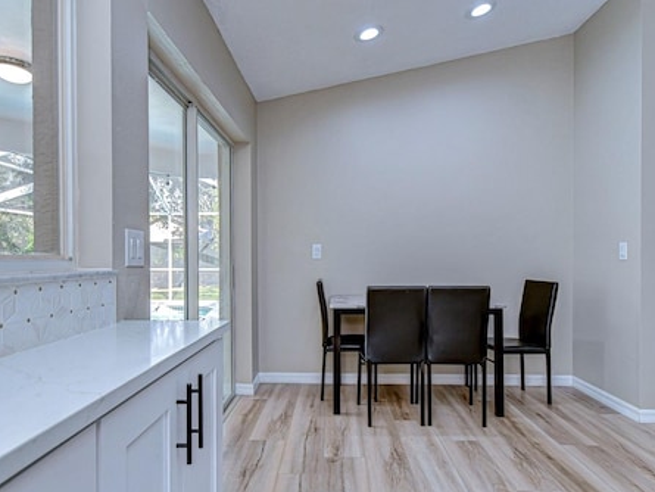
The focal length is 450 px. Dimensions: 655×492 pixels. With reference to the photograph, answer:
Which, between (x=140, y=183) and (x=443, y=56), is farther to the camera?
(x=443, y=56)

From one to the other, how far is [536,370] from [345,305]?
180cm

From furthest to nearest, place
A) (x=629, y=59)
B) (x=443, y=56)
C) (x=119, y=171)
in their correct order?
(x=443, y=56), (x=629, y=59), (x=119, y=171)

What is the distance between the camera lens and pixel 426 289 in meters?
2.89

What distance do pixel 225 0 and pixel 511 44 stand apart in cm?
248

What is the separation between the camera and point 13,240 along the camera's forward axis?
1104 mm

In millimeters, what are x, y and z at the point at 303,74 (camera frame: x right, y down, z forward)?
(-178, -1303, 3382)

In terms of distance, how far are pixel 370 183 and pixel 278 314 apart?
1.36 metres

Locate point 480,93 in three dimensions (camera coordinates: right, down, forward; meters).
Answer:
(1.28, -1.28, 3.73)

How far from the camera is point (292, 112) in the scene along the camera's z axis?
3800mm

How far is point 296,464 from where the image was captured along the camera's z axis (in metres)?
2.27

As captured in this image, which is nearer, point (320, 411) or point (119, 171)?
point (119, 171)

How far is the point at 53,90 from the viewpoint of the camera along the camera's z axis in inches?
49.5

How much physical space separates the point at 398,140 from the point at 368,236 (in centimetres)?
85

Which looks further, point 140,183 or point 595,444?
point 595,444

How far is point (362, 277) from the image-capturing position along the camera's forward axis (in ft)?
12.4

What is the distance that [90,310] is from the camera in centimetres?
117

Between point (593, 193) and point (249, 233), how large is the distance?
2663 millimetres

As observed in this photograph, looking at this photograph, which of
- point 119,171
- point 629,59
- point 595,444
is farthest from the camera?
point 629,59

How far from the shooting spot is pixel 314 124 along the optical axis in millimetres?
3792

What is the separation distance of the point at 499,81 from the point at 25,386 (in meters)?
3.92

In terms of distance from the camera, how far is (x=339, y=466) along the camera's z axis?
7.41 ft

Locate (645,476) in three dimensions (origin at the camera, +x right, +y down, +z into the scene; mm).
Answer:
(1533, 1110, 2157)
